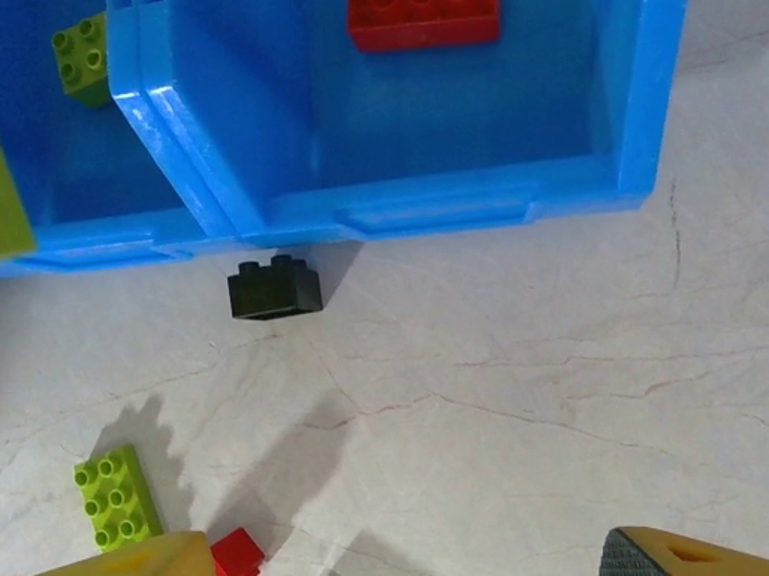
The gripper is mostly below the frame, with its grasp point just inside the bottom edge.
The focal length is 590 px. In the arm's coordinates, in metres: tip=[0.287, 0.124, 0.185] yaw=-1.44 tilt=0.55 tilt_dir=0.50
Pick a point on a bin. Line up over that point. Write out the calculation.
Bin: pixel (421, 204)
Going straight down, the gripper lands at: (490, 436)
Offset right in the picture ~ -0.019 m
Offset up in the picture ~ 0.090 m
Picture right, in the arm's axes = (cos(yaw), sin(yaw)) = (cos(-1.44), sin(-1.44)) = (0.130, -0.991)
Picture up, in the arm's axes = (-sin(yaw), cos(yaw)) = (0.991, 0.130)
Move = offset right * picture right + offset up * picture up = -0.019 * (0.130, -0.991) + 0.090 * (0.991, 0.130) = (0.087, 0.031) m
Goal = tip + move = (0.287, 0.124) + (0.087, 0.031) = (0.374, 0.155) m
Length of the move = sqrt(0.087**2 + 0.031**2) = 0.092 m
Lined up to begin with (within 0.02 m)? 0.092 >= 0.02, so no
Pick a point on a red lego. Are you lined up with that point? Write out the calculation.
Red lego: pixel (424, 9)
Going straight down, the gripper lands at: (490, 436)
Offset right in the picture ~ -0.022 m
Offset up in the picture ~ 0.181 m
Picture right, in the arm's axes = (cos(yaw), sin(yaw)) = (cos(-1.44), sin(-1.44)) = (0.130, -0.991)
Picture up, in the arm's axes = (-sin(yaw), cos(yaw)) = (0.991, 0.130)
Move = offset right * picture right + offset up * picture up = -0.022 * (0.130, -0.991) + 0.181 * (0.991, 0.130) = (0.177, 0.045) m
Goal = tip + move = (0.287, 0.124) + (0.177, 0.045) = (0.464, 0.169) m
Length of the move = sqrt(0.177**2 + 0.045**2) = 0.183 m
Lined up (within 0.02 m)? 0.183 >= 0.02, so no
